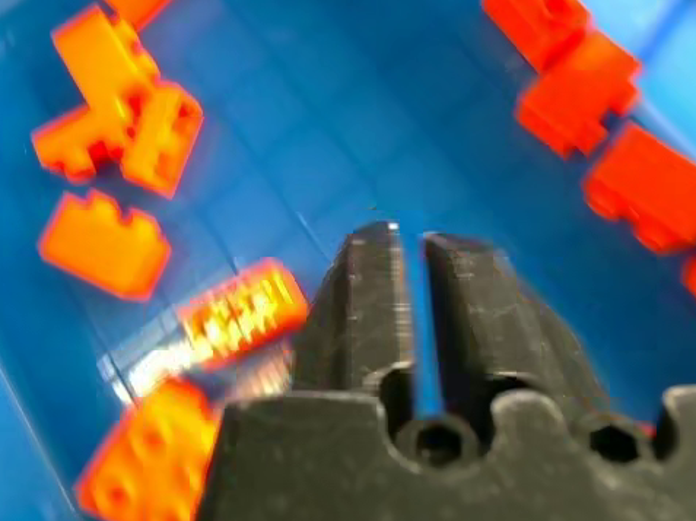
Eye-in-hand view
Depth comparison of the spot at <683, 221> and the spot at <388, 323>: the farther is the spot at <683, 221>.
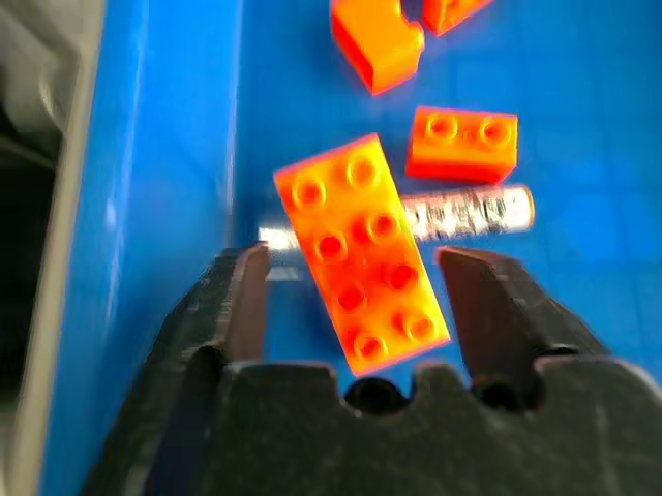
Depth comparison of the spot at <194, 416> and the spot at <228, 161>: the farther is the spot at <228, 161>.
